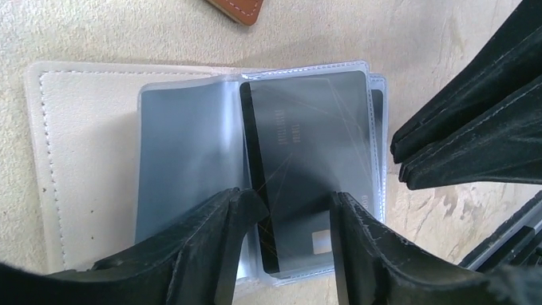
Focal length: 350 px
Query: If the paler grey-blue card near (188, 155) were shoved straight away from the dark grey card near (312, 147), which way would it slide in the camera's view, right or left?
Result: left
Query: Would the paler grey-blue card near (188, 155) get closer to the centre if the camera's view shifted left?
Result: yes
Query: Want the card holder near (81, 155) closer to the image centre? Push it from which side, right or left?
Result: left
